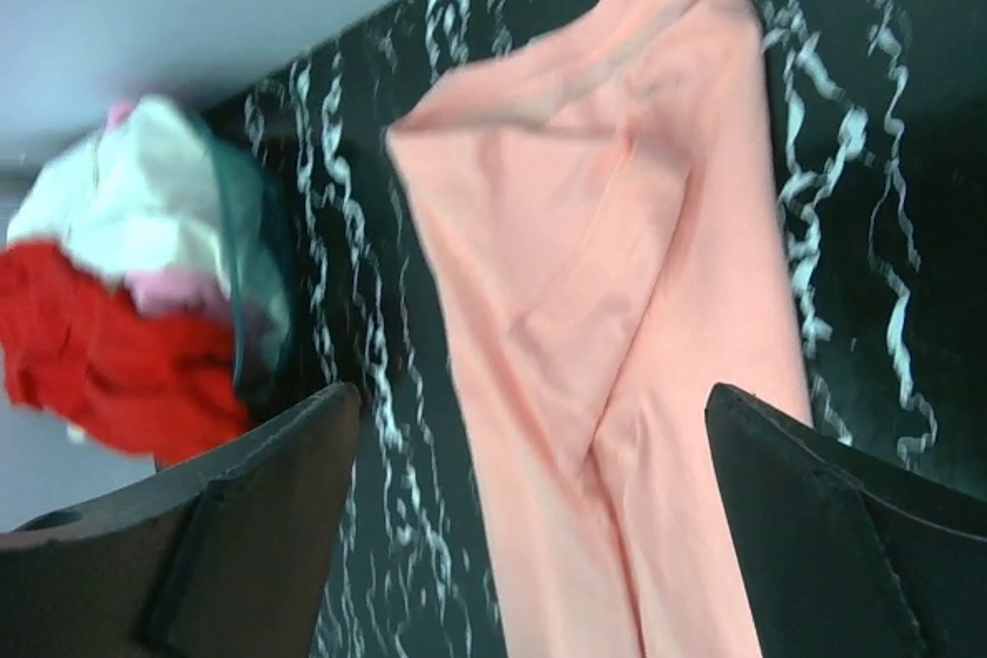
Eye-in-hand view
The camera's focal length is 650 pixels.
If the robot kept only the left half of the image, would the part of the cloth @ x=145, y=384 still be visible?
[A] no
[B] yes
Answer: [B]
The cloth @ x=145, y=384 gets reached by a sideways scan starting at the image centre if the scan goes which way, right or left?
[A] left
[B] right
Answer: [A]
